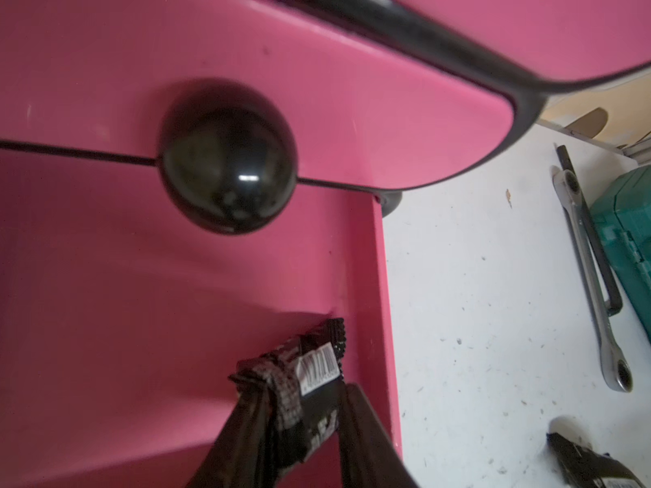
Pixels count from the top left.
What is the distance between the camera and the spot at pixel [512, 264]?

10.7 inches.

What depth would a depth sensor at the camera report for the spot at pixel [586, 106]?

About 16.4 inches from the camera.

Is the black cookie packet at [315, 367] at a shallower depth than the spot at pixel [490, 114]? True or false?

False

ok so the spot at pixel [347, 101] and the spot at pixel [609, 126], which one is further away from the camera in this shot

The more distant is the spot at pixel [609, 126].

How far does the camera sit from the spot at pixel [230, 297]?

5.2 inches from the camera.

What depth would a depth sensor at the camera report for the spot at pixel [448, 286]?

8.8 inches.

